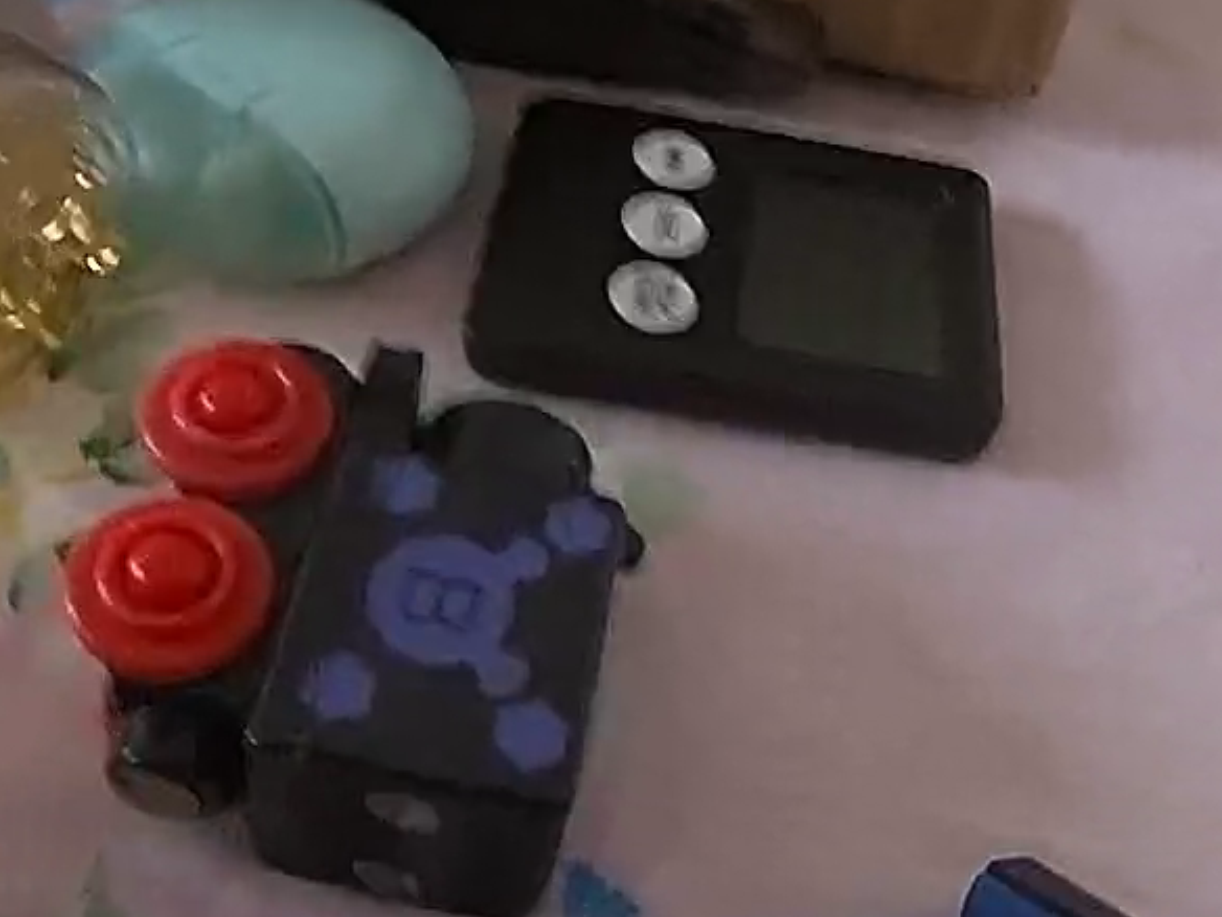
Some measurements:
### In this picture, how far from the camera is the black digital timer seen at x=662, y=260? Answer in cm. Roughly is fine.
20 cm

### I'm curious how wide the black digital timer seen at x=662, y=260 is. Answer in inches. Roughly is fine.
3 in

